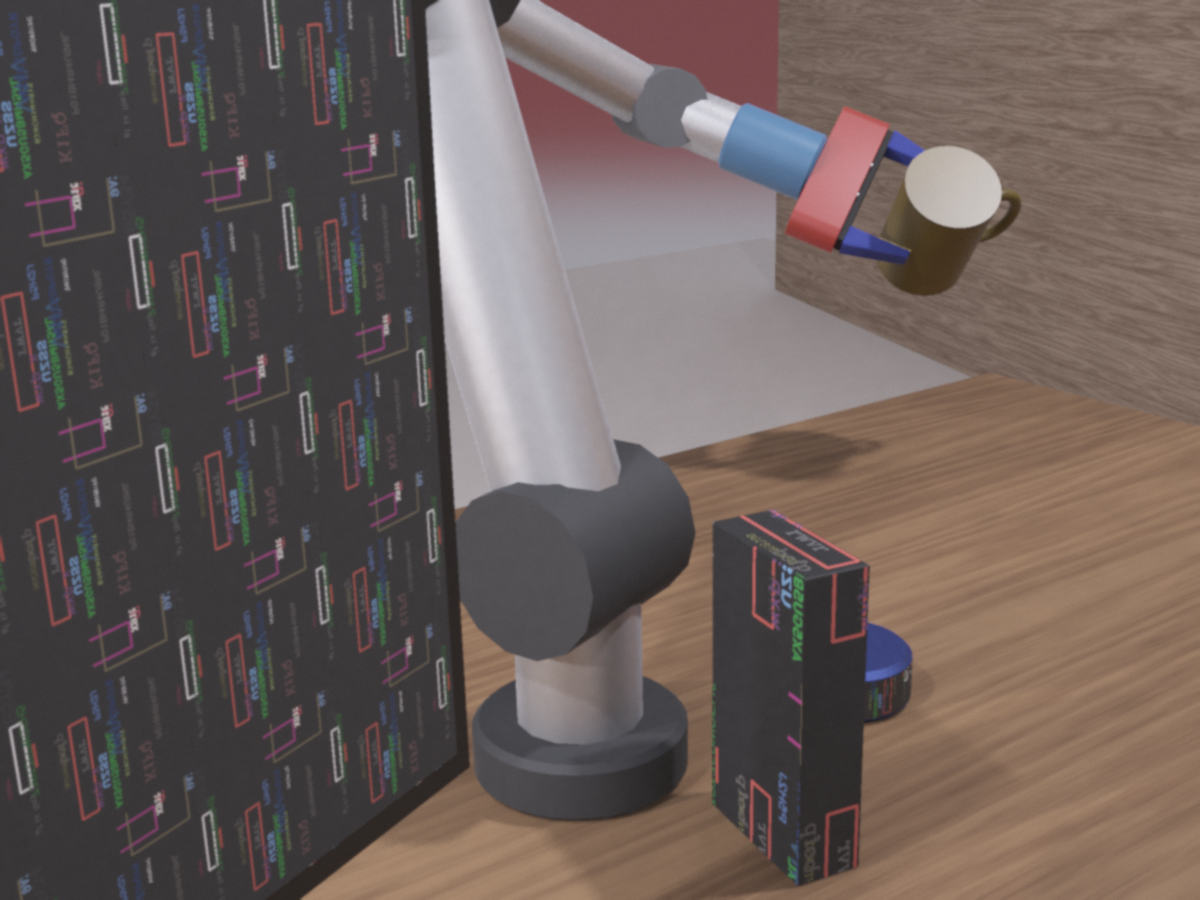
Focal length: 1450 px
1. distance from camera to the box at pixel 789,691? (in inches)
28.1 inches
2. So is the spot at pixel 1070,369 further from the camera than 100 inches, would you say?
yes
3. In this photo, does the spot at pixel 1143,766 lie less than 20 inches from the point the shot was taken from?
no
